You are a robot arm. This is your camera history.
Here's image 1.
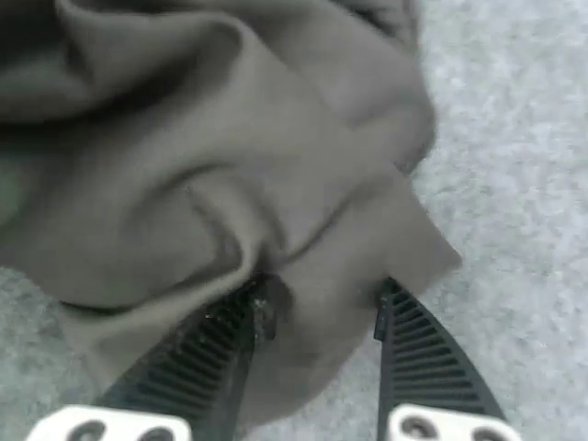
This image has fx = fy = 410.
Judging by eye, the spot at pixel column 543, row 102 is 16.9 cm from the camera.
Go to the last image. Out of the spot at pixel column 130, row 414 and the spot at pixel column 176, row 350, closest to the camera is the spot at pixel column 130, row 414.
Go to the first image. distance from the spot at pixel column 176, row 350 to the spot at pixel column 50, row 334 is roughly 7.8 cm
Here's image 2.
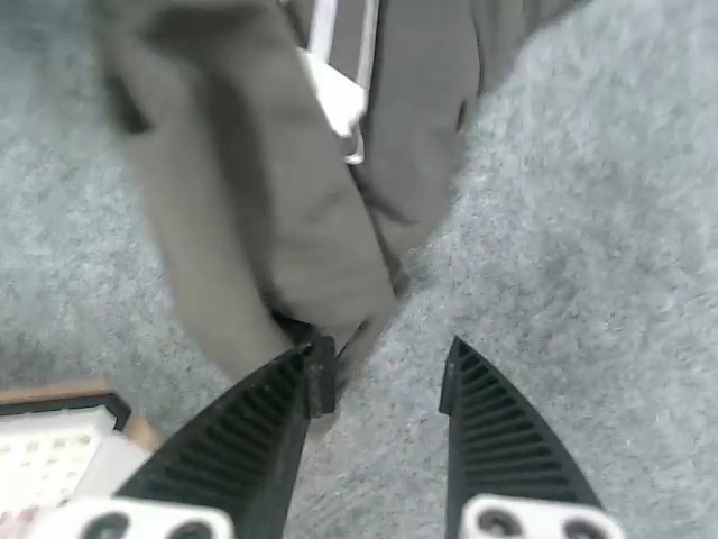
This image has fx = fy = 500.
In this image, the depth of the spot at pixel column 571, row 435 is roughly 27.3 cm.
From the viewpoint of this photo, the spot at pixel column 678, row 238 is 25.1 cm away.
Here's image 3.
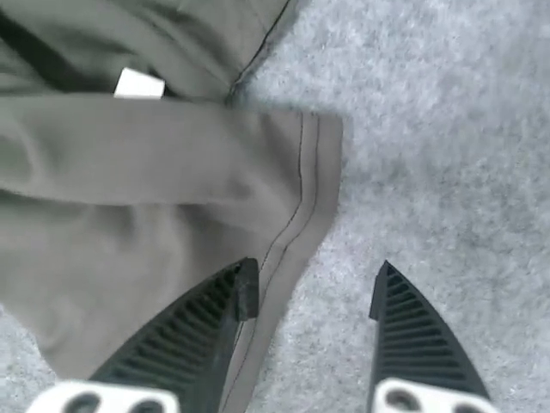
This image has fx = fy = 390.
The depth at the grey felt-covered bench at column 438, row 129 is 16.8 cm.
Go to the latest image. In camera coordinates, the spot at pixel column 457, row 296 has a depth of 19.8 cm.
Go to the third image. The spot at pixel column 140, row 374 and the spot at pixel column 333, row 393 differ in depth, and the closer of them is the spot at pixel column 140, row 374.
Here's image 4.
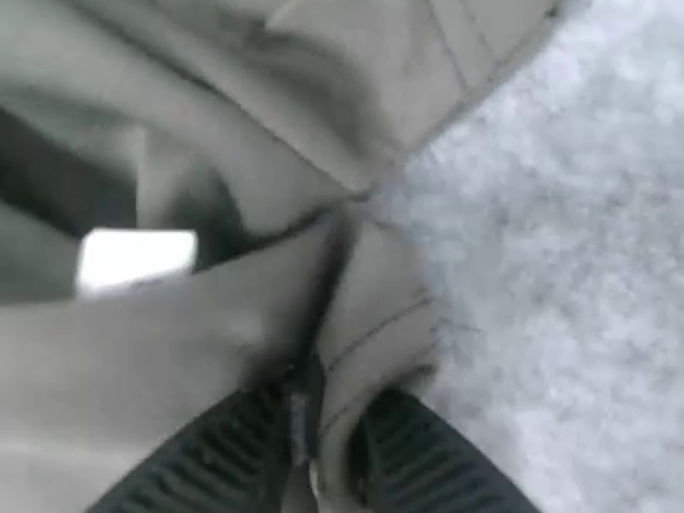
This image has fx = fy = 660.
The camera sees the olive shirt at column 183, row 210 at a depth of 12.3 cm.
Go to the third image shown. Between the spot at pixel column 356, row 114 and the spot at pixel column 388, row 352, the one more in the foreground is the spot at pixel column 388, row 352.
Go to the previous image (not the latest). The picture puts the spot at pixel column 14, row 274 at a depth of 17.6 cm.
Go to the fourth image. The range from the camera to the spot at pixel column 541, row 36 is 10.7 cm.
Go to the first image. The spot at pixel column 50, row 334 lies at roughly 14.4 cm from the camera.
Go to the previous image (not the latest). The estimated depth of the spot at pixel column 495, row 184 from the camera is 17.7 cm.
